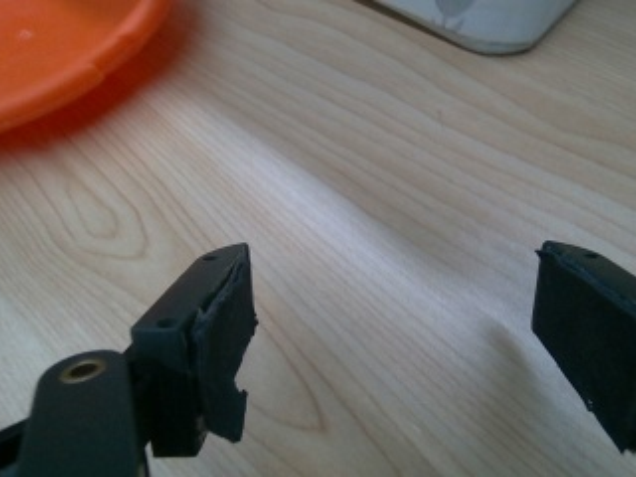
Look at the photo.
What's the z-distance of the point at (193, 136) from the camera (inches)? 6.4 in.
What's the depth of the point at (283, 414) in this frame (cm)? 11.3 cm.
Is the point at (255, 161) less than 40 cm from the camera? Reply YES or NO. YES.
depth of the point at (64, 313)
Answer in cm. 13.7 cm.
